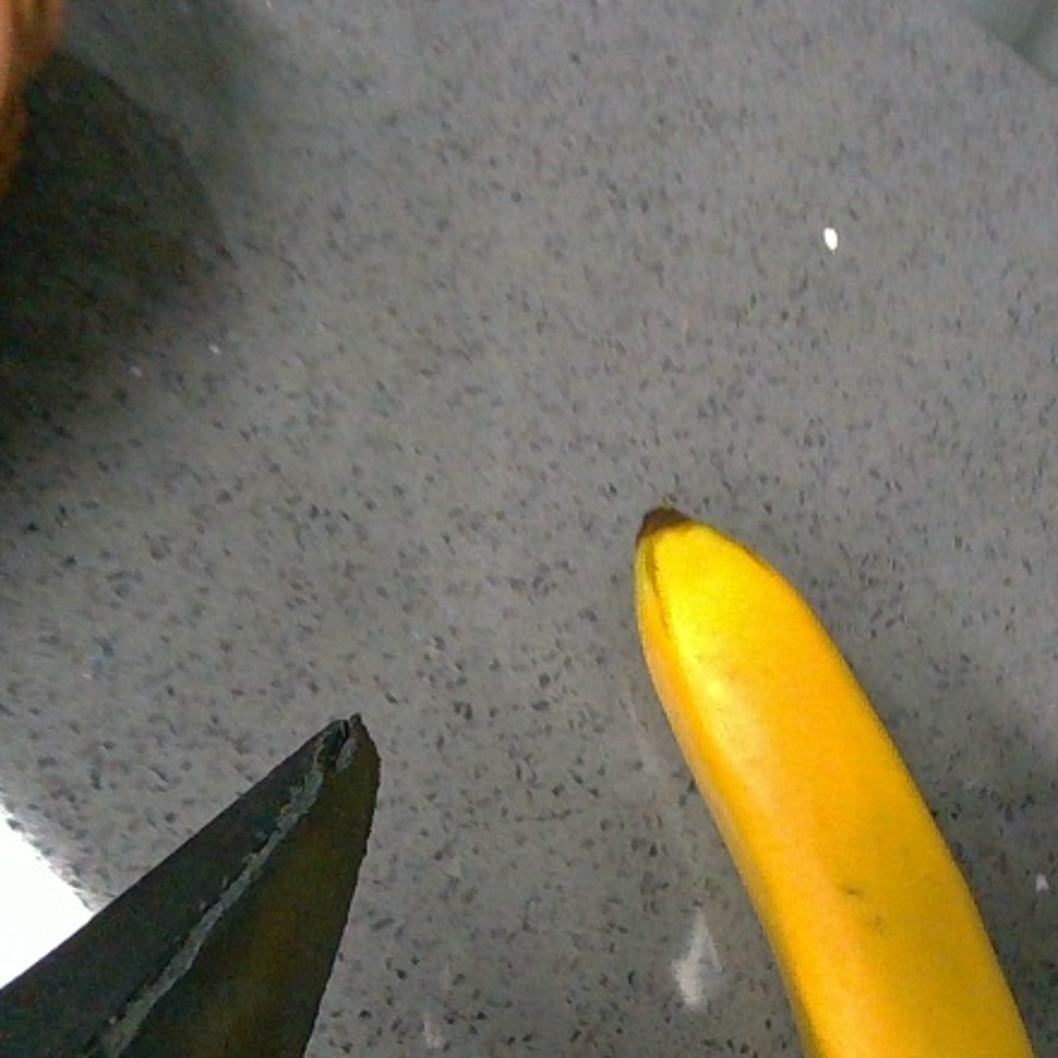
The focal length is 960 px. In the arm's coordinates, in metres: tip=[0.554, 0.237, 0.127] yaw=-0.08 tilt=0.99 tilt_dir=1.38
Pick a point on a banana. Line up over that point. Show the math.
Banana: pixel (812, 802)
Going straight down, the gripper lands at: (616, 849)
Gap right in the picture ≈ 0.027 m
Gap up in the picture ≈ 0.004 m
Picture right, in the arm's axes = (cos(yaw), sin(yaw)) = (cos(-0.08), sin(-0.08)) = (0.997, -0.080)
Picture up, in the arm's axes = (-sin(yaw), cos(yaw)) = (0.080, 0.997)
Move = gap right × picture right + gap up × picture up = 0.027 × (0.997, -0.080) + 0.004 × (0.080, 0.997) = (0.027, 0.002) m
Target = tip + move = (0.554, 0.237) + (0.027, 0.002) = (0.581, 0.239) m
Length of the move = √(0.027² + 0.002²) = 0.027 m
Lined up before moving (within 0.02 m)? 0.027 ≥ 0.02, so no
